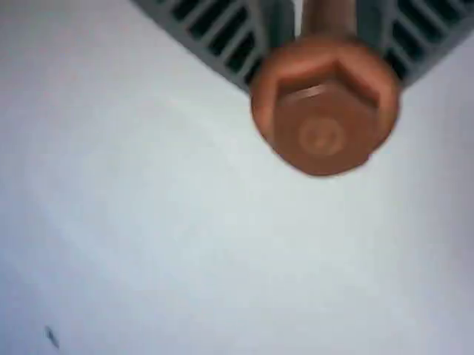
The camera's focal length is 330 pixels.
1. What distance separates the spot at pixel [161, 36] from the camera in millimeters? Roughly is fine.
219
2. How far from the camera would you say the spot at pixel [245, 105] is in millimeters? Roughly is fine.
224
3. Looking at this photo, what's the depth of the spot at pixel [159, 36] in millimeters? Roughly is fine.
219
